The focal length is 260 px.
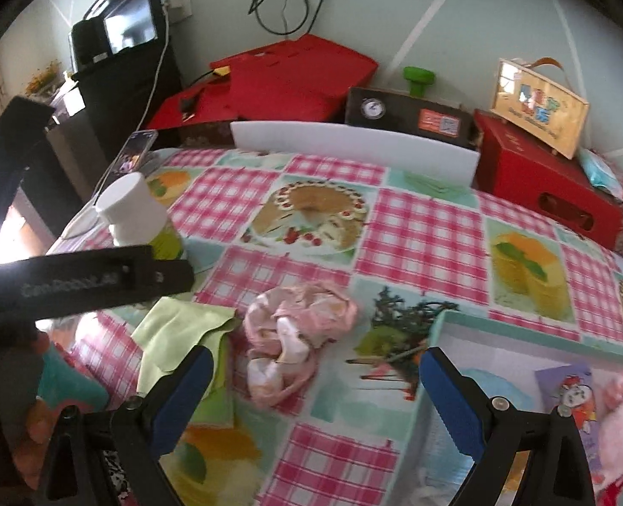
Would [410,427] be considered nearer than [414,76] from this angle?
Yes

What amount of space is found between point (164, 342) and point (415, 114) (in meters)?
0.394

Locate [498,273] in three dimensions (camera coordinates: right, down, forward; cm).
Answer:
(17.9, 1.6, 20.4)

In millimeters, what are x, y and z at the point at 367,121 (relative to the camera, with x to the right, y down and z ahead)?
(79, -189, 336)

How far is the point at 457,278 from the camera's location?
0.676ft

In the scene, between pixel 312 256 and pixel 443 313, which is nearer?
pixel 443 313

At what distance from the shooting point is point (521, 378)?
5.32 inches

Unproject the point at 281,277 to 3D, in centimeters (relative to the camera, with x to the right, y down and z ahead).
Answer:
(-2.6, 2.1, 22.4)

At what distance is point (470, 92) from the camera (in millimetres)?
447

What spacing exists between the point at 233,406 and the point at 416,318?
0.494ft

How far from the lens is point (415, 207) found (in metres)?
0.267

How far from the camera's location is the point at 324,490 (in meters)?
0.110

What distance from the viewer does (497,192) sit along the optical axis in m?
0.330

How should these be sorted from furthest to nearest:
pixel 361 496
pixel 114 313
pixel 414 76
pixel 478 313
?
1. pixel 414 76
2. pixel 114 313
3. pixel 478 313
4. pixel 361 496

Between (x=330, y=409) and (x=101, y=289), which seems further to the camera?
(x=330, y=409)

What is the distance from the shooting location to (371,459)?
12.2cm

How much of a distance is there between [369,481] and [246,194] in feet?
1.016

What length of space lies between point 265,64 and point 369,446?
519 mm

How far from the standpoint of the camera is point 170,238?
0.709 feet

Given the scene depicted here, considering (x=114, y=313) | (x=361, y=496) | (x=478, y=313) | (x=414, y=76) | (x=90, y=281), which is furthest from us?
(x=414, y=76)

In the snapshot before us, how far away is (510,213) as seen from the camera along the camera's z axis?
25.6 centimetres

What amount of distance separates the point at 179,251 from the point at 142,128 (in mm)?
518

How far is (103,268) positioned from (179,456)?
15.0 centimetres
